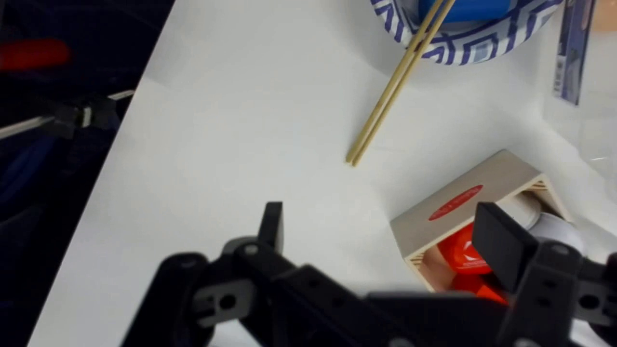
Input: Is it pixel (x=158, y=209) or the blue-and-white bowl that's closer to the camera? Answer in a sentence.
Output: That's the blue-and-white bowl.
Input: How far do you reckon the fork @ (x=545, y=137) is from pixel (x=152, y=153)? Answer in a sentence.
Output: I don't see the fork anywhere in the frame.
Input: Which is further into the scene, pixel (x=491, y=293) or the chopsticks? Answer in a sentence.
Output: I think pixel (x=491, y=293).
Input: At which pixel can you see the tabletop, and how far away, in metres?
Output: (x=217, y=145), 0.330 m
